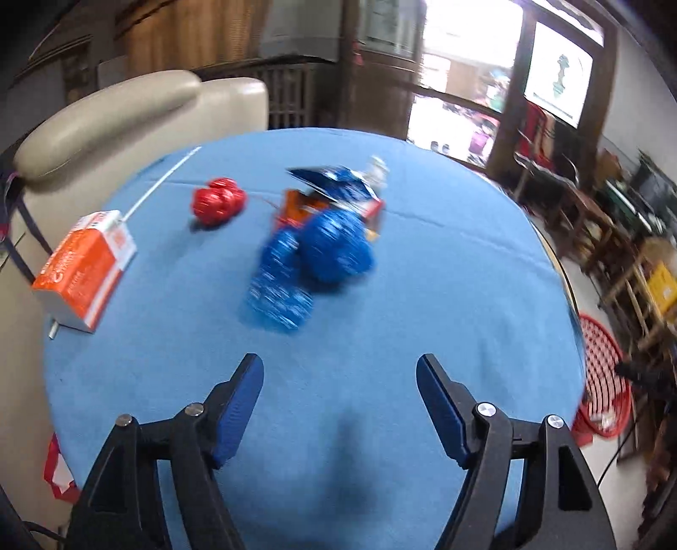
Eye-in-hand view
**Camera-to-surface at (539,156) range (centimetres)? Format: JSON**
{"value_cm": 150.7}

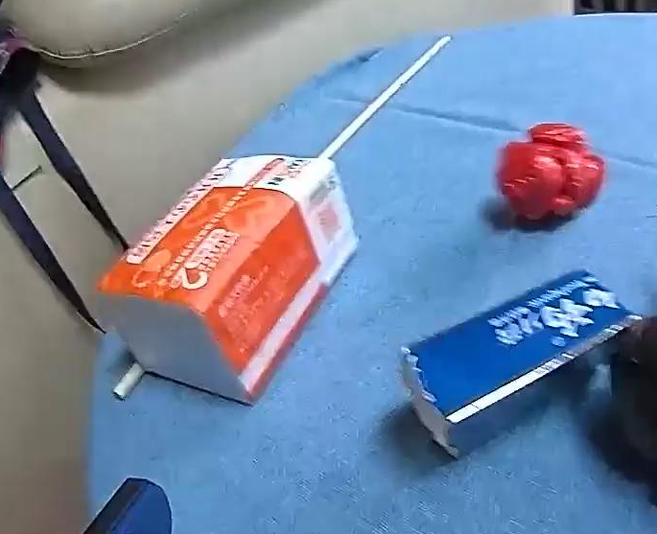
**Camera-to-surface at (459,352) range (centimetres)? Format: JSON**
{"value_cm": 19.9}

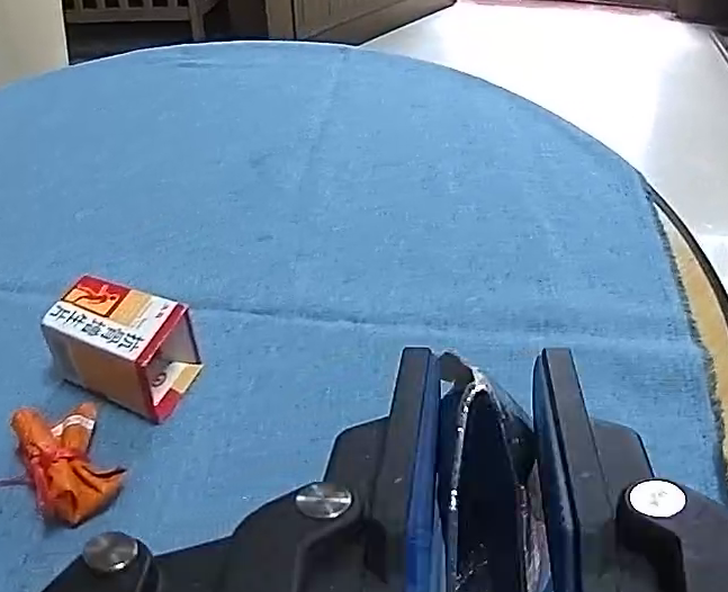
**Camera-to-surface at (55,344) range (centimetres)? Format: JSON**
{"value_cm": 37.7}

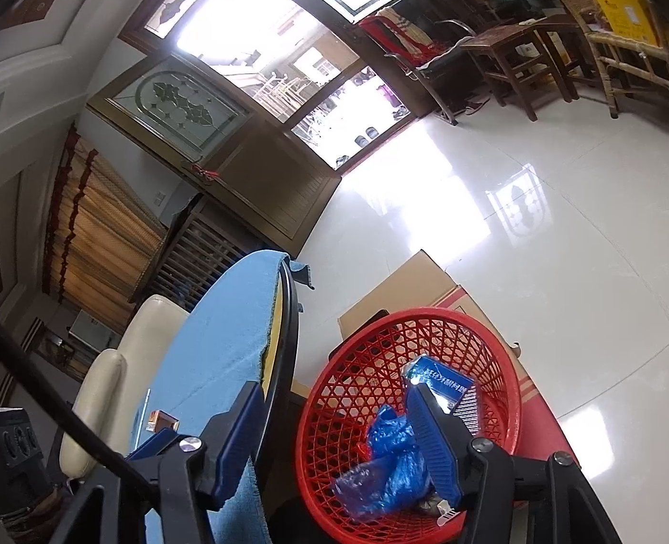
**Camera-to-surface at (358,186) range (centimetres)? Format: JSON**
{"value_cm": 228.2}

